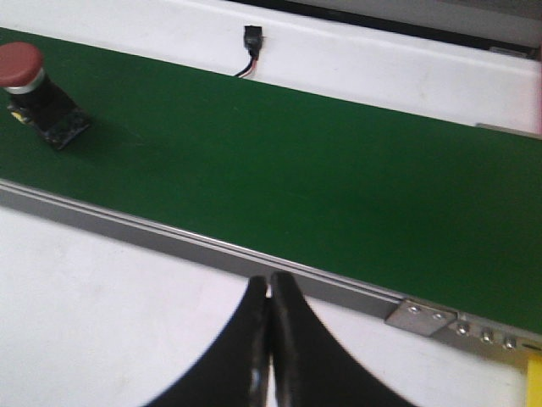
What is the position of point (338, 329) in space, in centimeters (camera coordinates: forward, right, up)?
(32.8, 5.5, -10.6)

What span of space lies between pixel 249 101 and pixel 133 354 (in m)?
0.221

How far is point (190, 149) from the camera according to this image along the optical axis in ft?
1.078

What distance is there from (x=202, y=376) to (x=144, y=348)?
0.943 feet

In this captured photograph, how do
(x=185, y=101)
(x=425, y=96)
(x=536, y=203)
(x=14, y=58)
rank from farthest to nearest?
(x=425, y=96)
(x=185, y=101)
(x=536, y=203)
(x=14, y=58)

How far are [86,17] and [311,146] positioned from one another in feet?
1.172

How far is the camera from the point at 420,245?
28.5cm

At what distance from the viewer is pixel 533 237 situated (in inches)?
11.23

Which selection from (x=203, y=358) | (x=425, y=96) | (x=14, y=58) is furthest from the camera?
(x=425, y=96)

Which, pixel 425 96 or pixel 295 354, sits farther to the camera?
pixel 425 96

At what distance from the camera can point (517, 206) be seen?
0.972 feet

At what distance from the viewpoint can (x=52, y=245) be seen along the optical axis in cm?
37.1

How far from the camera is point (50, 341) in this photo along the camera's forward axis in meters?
0.331

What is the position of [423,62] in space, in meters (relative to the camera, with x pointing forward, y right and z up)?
(0.456, 0.168, 0.142)

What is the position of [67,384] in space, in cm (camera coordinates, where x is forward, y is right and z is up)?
(31.6, -15.1, -14.3)

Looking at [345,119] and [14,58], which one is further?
[345,119]

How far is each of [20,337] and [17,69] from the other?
208mm

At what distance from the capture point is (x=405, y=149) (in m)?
0.322

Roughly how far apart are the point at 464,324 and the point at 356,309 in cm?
8.1

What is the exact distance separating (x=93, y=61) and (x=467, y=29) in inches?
15.22

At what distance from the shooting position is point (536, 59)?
0.456 meters

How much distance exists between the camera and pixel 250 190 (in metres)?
0.310
